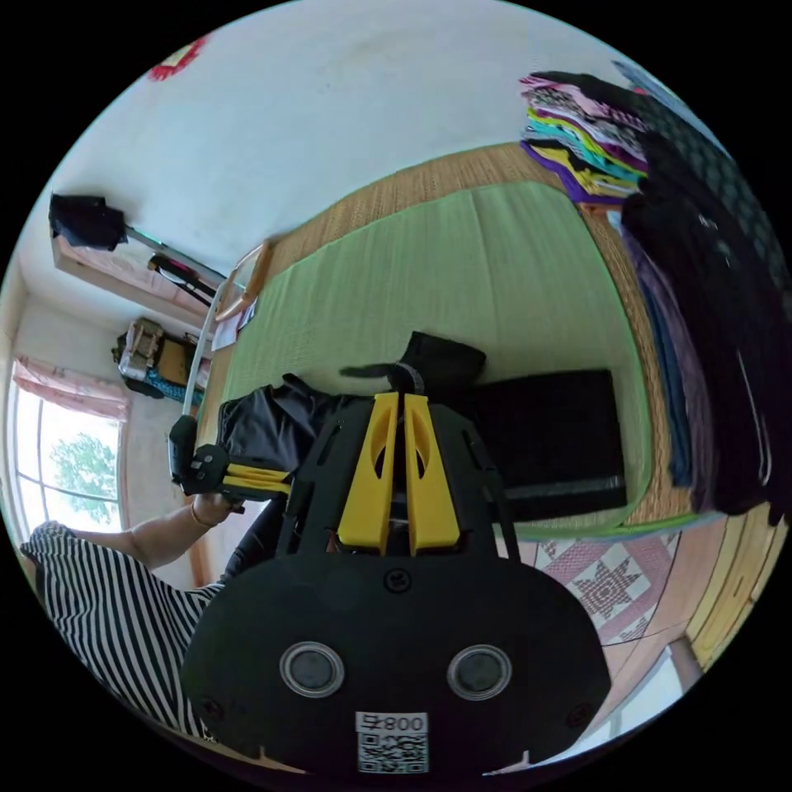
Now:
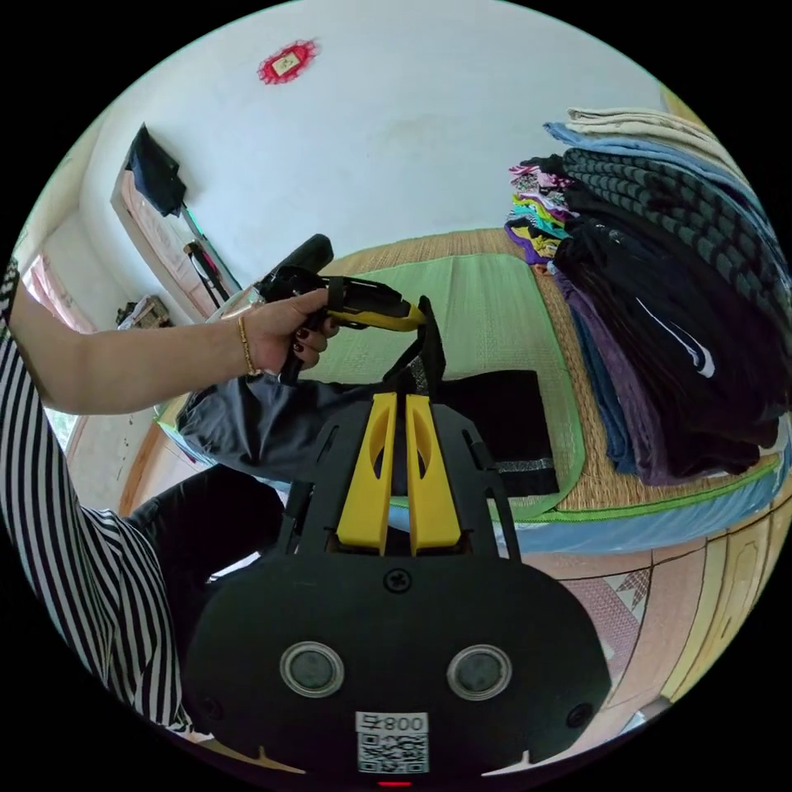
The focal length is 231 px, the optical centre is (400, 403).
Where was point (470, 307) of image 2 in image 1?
[519, 271]
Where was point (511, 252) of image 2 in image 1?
[542, 180]
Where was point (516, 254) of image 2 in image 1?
[550, 183]
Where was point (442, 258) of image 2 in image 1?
[456, 194]
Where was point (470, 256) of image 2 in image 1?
[492, 188]
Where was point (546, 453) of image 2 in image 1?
[619, 470]
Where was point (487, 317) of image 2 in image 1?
[544, 286]
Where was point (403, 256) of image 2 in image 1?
[402, 196]
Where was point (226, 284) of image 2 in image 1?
[206, 278]
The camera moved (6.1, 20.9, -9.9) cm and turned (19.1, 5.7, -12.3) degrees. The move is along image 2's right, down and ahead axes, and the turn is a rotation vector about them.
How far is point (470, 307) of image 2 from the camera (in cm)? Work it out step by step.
Same point in image 1: (519, 271)
Lens distortion: too large to triangulate
Depth by eye ≈ 65.1 cm
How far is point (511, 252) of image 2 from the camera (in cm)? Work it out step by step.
Same point in image 1: (542, 180)
Lens distortion: too large to triangulate
Depth by eye ≈ 81.3 cm
